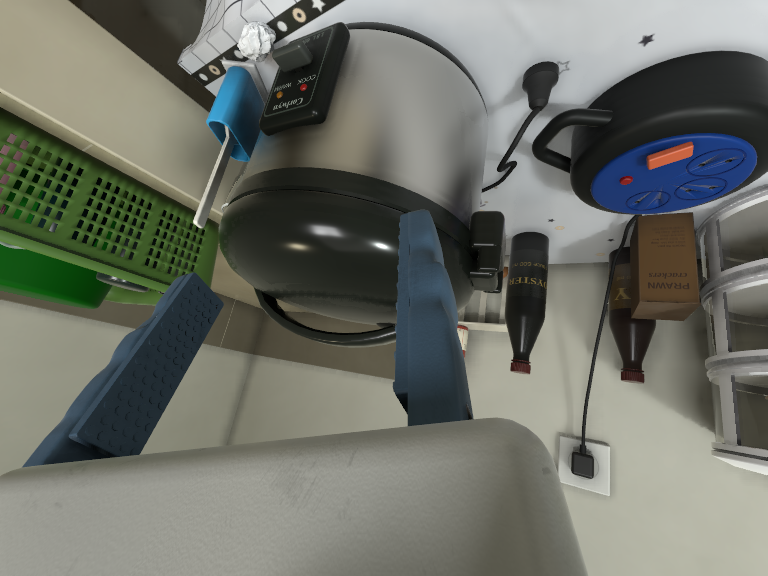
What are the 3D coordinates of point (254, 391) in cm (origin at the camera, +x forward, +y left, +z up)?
(118.4, 45.3, -36.2)

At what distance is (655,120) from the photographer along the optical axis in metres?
0.310

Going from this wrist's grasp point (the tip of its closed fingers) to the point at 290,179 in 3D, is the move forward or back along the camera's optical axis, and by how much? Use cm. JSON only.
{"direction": "forward", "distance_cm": 13.5}

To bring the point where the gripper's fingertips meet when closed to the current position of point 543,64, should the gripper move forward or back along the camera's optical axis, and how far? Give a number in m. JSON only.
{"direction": "forward", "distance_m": 0.208}

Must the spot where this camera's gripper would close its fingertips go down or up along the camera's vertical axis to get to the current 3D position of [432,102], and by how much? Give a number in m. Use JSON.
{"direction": "up", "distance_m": 0.149}

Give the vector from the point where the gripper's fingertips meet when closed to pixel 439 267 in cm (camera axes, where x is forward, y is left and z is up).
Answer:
(-3.8, -0.7, -1.4)

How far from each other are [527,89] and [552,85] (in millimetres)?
24

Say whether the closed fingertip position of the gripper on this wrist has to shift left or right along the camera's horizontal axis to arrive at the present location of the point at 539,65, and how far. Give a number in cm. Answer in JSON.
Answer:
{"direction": "right", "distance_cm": 15.0}

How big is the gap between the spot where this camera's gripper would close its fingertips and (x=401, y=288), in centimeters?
4.3

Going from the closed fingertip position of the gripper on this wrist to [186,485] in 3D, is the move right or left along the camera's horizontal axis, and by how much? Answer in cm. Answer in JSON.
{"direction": "left", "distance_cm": 4.4}

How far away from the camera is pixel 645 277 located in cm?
52.0

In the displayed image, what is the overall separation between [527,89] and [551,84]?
2.3 centimetres

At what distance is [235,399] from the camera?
1197mm

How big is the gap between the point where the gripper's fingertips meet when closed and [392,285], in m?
0.154

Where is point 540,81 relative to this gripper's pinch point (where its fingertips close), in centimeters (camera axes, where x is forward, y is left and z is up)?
(20.8, -15.0, 19.0)

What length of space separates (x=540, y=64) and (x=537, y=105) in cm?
4.4

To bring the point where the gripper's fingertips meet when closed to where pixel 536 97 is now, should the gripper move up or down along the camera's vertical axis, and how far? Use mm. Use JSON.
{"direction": "up", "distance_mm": 172}

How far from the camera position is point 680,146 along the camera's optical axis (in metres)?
0.314

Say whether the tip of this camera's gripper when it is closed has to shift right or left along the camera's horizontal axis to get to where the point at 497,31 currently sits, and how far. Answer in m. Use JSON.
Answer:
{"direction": "right", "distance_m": 0.100}

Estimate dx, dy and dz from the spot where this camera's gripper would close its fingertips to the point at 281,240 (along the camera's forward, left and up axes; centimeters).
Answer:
(13.3, 9.0, 1.8)
